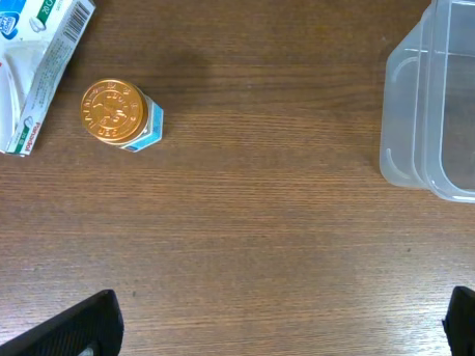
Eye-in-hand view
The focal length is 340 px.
the white Panadol box at pixel (24,34) relative offset (hand frame) = Left 17.3 cm; up 6.6 cm; forward 17.0 cm
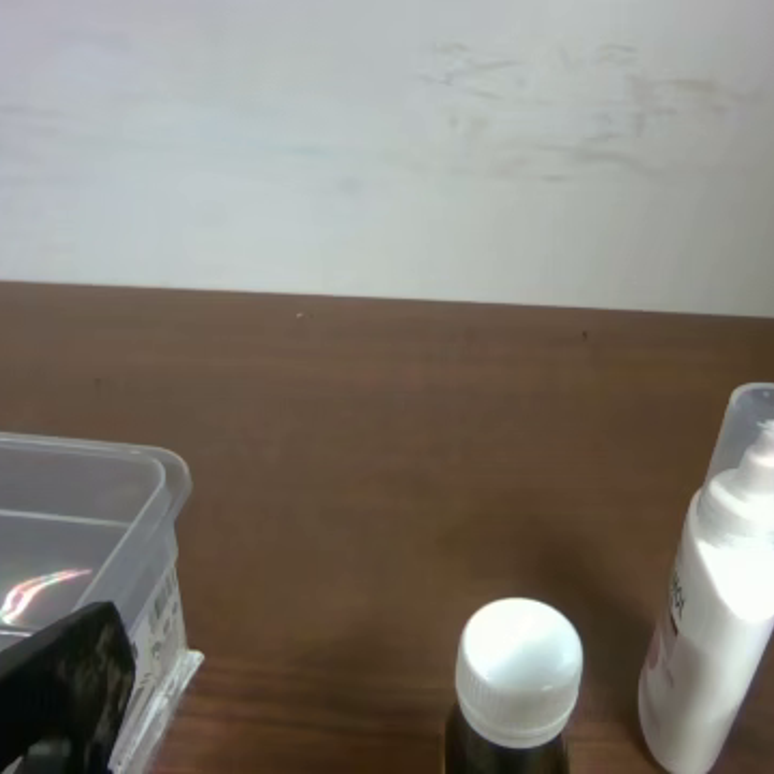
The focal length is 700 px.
the white cap at pixel (521,658) relative offset (hand frame) = Right 1.3 cm; down 5.3 cm; forward 4.8 cm
